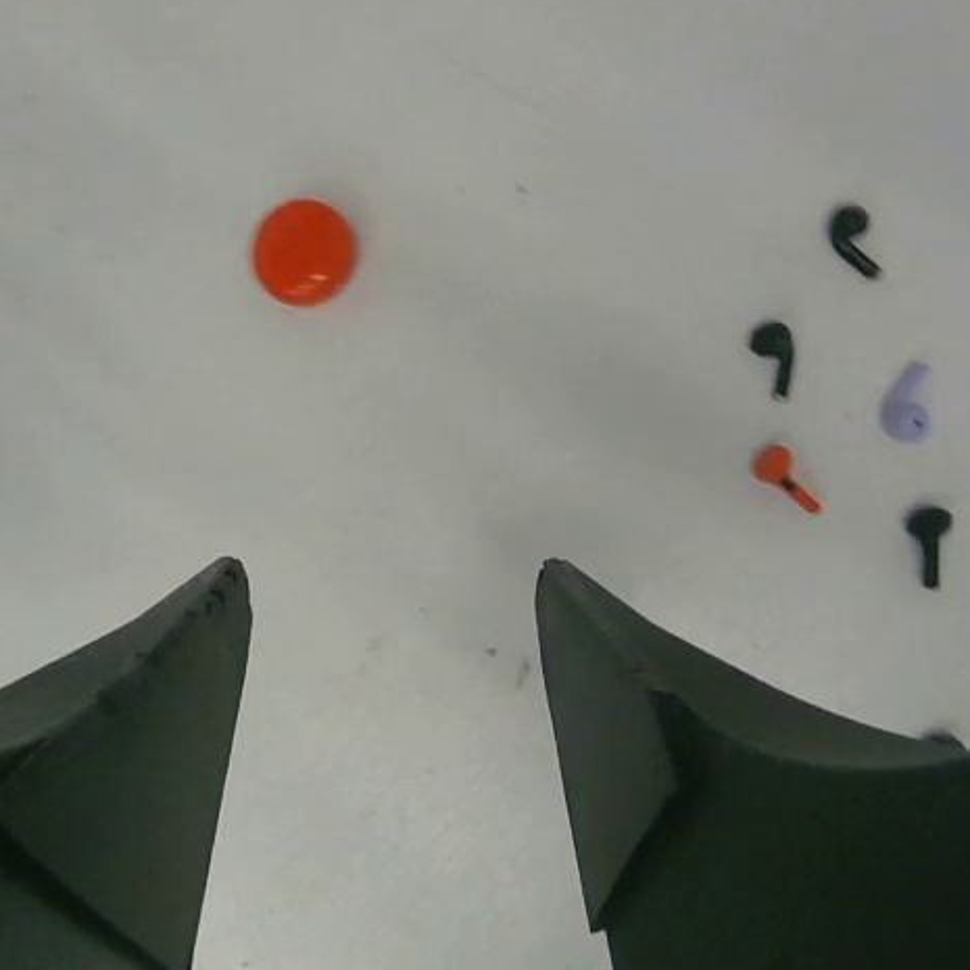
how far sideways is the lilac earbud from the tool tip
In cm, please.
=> right by 20.6 cm
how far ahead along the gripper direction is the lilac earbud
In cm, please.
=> approx. 14.6 cm
